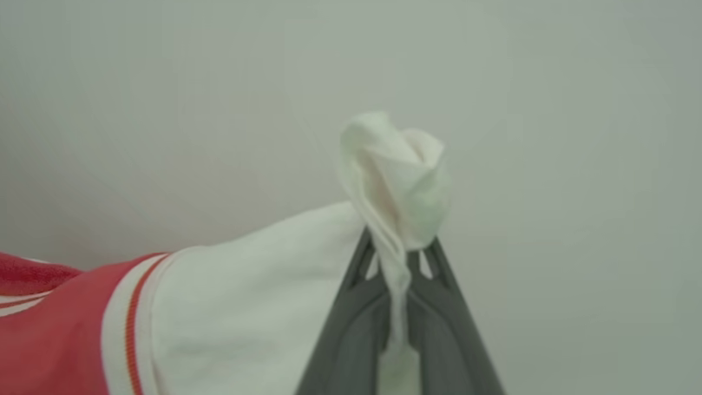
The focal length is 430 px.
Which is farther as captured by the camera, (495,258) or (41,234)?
(41,234)

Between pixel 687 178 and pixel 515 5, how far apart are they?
15.7cm

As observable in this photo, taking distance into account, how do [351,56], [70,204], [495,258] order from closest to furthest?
1. [351,56]
2. [495,258]
3. [70,204]

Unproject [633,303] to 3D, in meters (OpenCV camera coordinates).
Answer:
(0.200, 0.075, 0.278)

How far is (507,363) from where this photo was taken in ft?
1.005

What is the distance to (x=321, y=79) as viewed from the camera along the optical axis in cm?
26.2

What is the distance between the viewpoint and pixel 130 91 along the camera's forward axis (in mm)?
282

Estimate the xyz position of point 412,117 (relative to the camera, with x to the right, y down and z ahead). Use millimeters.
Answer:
(39, -50, 261)

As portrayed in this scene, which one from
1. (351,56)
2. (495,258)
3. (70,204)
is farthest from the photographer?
(70,204)

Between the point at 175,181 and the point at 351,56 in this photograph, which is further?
the point at 175,181

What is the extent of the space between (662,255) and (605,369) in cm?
9.8

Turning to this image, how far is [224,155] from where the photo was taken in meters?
0.286

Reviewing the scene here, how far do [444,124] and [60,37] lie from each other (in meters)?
0.246

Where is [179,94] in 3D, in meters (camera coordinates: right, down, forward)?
(-0.107, -0.065, 0.277)

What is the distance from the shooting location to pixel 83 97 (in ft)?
0.944

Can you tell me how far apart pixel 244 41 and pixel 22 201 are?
206mm

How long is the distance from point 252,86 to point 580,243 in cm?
23.7

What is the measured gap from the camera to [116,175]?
30.2 cm

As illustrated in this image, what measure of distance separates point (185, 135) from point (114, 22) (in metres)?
0.078

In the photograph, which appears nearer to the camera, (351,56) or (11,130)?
(351,56)

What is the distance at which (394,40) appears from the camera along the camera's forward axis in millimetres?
249

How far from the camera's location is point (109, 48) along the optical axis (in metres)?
0.275

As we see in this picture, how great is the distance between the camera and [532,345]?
29.8 centimetres
